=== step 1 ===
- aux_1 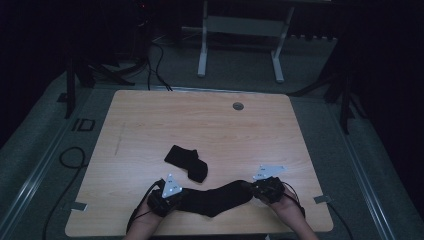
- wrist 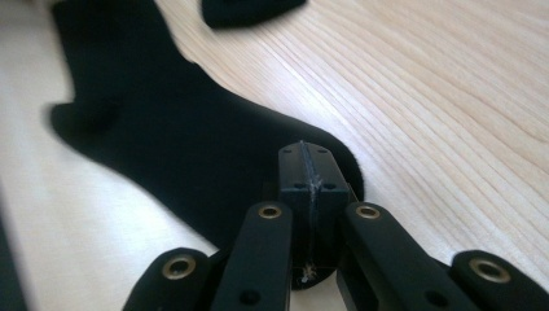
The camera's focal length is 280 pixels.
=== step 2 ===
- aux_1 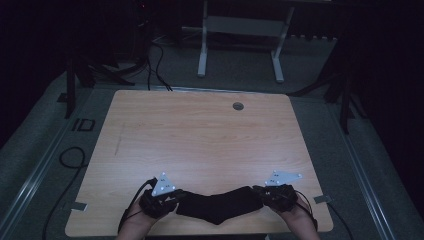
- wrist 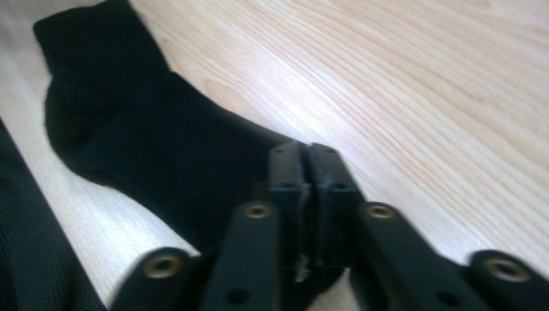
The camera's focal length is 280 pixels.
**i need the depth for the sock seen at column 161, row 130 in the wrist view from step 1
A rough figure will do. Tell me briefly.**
Maybe 6 inches.

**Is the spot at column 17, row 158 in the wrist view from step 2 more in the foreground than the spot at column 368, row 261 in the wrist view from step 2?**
No

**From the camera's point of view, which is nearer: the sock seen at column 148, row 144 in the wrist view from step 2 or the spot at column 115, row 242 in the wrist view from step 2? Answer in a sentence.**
The nearer one is the spot at column 115, row 242 in the wrist view from step 2.

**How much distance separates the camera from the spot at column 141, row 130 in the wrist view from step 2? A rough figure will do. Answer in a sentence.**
It's about 7 inches away.

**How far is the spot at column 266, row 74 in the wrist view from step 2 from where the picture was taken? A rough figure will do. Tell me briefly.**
Depth: 8 inches.

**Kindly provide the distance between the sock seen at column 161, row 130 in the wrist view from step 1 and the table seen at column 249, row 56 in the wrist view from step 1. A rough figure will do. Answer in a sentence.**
I'd say 3 inches.

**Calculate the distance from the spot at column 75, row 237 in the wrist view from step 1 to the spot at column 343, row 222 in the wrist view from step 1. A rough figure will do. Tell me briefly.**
Approximately 5 inches.

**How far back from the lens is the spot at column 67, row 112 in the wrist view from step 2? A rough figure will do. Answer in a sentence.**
I'd say 8 inches.

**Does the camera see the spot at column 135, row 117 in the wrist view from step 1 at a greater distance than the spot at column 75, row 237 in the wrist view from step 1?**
Yes

